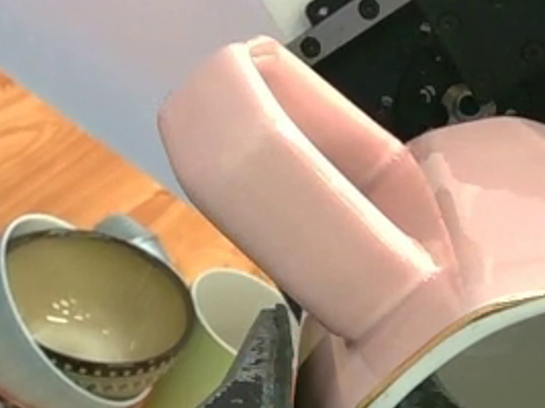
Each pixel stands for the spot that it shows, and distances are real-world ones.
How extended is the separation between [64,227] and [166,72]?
0.336 metres

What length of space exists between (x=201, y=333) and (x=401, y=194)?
385mm

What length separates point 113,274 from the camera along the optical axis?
0.528 m

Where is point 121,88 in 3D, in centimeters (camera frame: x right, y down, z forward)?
(-13.9, -10.7, 84.2)

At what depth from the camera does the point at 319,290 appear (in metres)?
0.109

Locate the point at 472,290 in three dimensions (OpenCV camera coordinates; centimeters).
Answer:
(2.3, 1.0, 9.9)

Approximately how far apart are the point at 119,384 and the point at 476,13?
0.294 m

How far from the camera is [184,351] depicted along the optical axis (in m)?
0.506

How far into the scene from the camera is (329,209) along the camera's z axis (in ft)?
0.355

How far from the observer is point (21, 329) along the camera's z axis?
43.2cm

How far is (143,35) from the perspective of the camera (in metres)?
0.819

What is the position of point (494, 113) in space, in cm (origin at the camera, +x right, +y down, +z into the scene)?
(6.0, -2.4, 23.4)

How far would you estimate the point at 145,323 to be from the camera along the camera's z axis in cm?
51.7

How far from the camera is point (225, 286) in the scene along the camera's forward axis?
0.556 metres

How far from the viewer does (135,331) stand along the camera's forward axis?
0.518m
